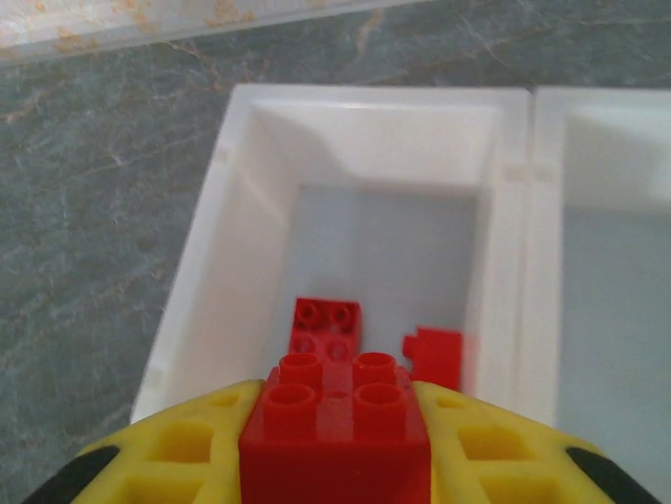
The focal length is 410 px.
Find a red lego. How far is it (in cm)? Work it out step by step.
Pixel: (434, 351)
Endpoints: (407, 357), (461, 360)
Size in pixels = √((461 - 407)² + (360 - 357)²) = 54 px
Physical size ≈ 2.2 cm
Distance from the camera = focal length · physical size / size in pixels = 410 · 2.2 / 54 = 16.7 cm
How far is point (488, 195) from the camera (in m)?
0.158
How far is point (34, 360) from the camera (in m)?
0.245
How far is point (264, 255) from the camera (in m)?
0.203
